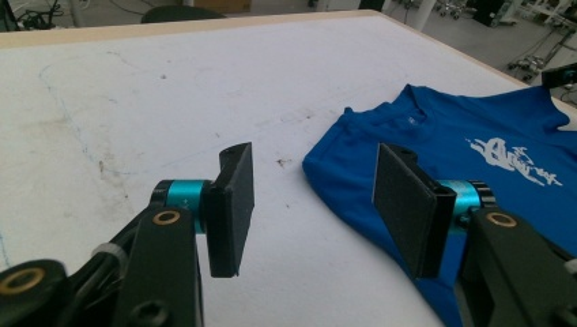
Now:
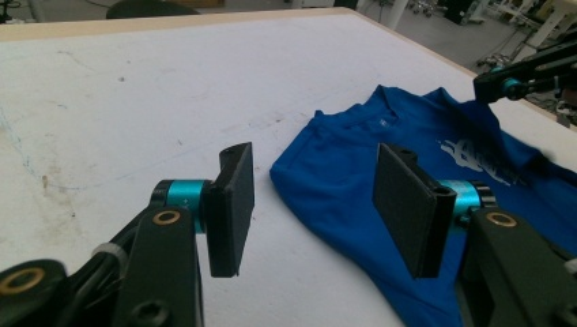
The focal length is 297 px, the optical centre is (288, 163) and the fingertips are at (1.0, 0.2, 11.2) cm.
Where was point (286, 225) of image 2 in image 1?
[318, 214]
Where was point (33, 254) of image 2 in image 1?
[93, 228]
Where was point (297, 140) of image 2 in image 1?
[328, 135]
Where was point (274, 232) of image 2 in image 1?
[306, 219]
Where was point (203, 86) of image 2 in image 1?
[237, 84]
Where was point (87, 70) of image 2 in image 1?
[133, 68]
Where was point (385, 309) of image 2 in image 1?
[414, 295]
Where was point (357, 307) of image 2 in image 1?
[386, 291]
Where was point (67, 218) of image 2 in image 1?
[121, 199]
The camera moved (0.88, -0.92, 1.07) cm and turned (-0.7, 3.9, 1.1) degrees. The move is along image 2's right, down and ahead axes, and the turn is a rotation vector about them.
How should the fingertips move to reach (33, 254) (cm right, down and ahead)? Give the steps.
Same point in image 1: (93, 228)
Lens distortion: small
With the camera's turn undone = (93, 228) rotated by (0.7, -3.9, -1.1) degrees = (65, 231)
Shift in x = 65 - 33 = 32 px
Pixels from centre = 65 - 288 = -223 px
Depth = (focal length * move right - pixels from centre * move ahead) / shift = (297 * 0.88 - (-223) * 1.07) / 32 = (261.36 - (-238.61)) / 32 = 499.97 / 32 = 15.6 cm
Right of the camera: about -13.6 cm
Down from the camera: about 4.8 cm
From the fingertips = (right, down, depth) - fingertips = (-13.6, 4.8, 15.6) - (1.0, 0.2, 11.2) = (-14.6, 4.6, 4.4) cm
Between the fingers? no
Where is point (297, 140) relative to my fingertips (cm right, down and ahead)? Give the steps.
Same point in image 1: (328, 135)
Lens distortion: small, but the point shifts too little to triangulate reliably
Estimated depth: about 26.4 cm
Right of the camera = (x - centre x) * depth / focal length = (297 - 288) * 26.4 / 297 = 0.8 cm
Down from the camera = (y - centre y) * depth / focal length = (140 - 163) * 26.4 / 297 = -2.0 cm
From the fingertips = (right, down, depth) - fingertips = (0.8, -2.0, 26.4) - (1.0, 0.2, 11.2) = (-0.2, -2.2, 15.2) cm
Between the fingers? no
